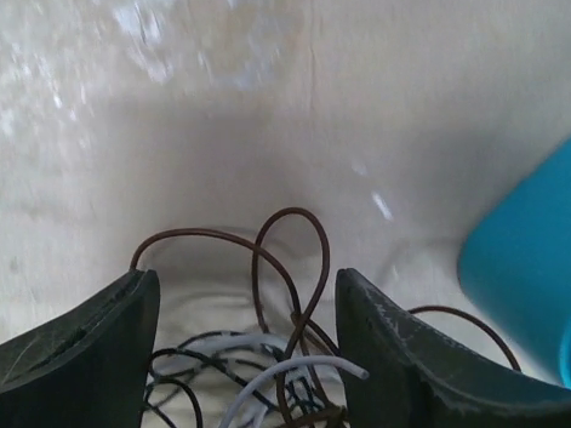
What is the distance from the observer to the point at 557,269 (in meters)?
0.13

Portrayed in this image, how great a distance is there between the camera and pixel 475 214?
0.553 ft

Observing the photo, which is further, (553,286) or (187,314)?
(187,314)

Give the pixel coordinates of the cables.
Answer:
(284,381)

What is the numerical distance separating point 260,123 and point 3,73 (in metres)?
0.07

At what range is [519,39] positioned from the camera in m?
0.15

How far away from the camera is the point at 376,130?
155 mm

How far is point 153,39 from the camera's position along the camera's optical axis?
0.14m

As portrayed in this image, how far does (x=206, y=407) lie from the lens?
0.578ft

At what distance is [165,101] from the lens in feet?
0.47

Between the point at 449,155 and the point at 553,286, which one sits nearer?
the point at 553,286

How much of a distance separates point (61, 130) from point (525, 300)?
0.437 ft

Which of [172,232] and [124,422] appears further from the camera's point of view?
[172,232]

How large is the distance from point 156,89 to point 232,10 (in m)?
0.03

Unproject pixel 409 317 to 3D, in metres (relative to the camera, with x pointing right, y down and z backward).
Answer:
(0.025, 0.021, -0.107)

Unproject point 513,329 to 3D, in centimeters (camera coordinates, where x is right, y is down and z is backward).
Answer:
(6.2, 3.1, -14.4)

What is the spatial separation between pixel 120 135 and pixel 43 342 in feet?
0.23

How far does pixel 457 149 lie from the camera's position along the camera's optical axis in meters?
0.16
